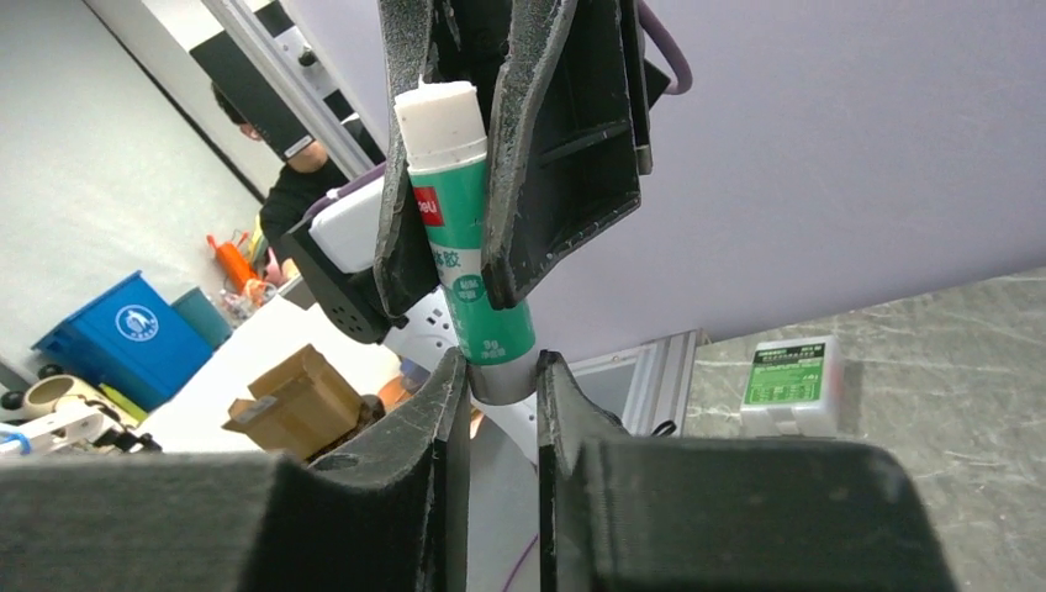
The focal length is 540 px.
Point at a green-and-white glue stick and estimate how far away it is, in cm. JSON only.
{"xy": [437, 110], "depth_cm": 10.8}
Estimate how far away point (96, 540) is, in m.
0.030
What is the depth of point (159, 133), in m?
2.869
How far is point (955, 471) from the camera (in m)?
0.438
